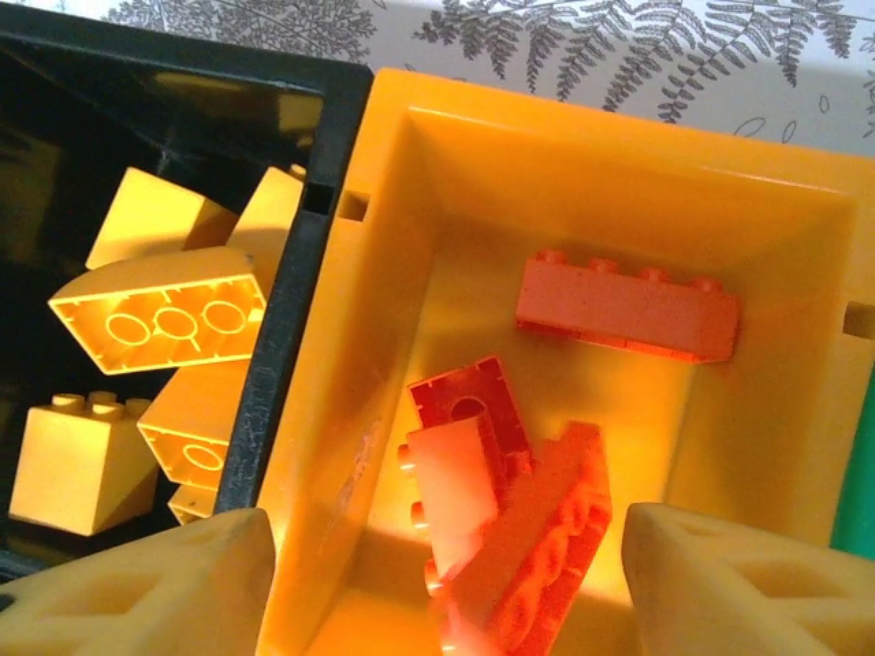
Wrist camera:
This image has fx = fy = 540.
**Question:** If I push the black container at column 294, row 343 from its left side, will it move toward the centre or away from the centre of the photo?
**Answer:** Toward the centre.

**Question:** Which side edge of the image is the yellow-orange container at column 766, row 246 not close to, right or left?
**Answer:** Left.

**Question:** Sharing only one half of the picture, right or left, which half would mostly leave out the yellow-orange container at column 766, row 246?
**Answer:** Left.

